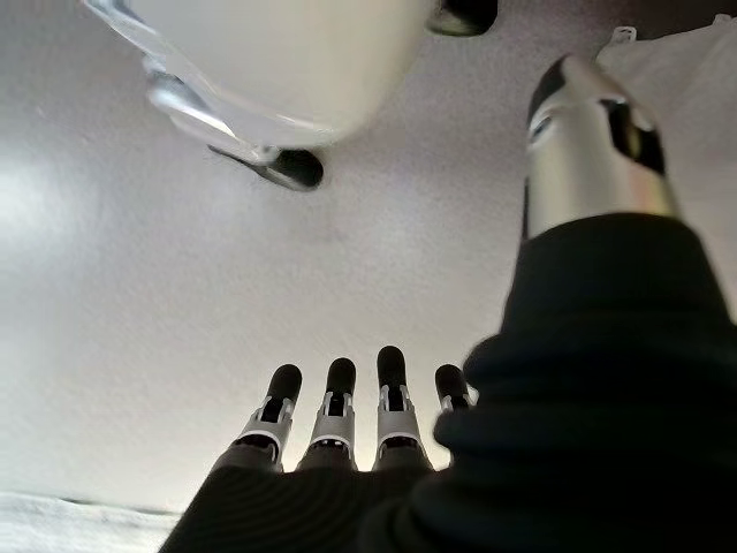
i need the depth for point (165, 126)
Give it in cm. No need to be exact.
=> ~48 cm.
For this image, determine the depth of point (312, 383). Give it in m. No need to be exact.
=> ~0.57 m.
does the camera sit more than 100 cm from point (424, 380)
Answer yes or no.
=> No.
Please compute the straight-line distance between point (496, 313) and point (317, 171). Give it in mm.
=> ~345 mm.
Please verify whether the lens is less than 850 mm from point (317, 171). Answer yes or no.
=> Yes.
